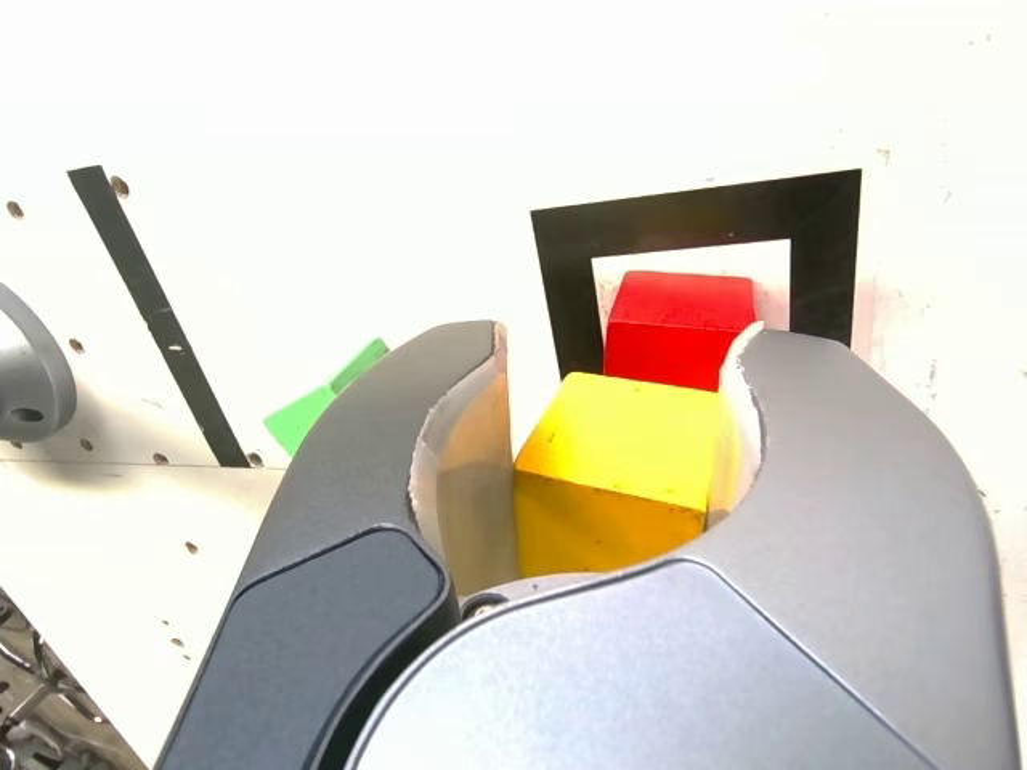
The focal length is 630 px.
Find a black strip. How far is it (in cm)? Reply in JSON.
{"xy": [90, 183], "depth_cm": 25.3}
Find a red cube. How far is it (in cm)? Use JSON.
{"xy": [671, 328], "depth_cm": 17.3}
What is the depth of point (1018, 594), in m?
0.225
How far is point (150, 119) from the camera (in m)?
0.230
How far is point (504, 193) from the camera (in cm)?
20.5
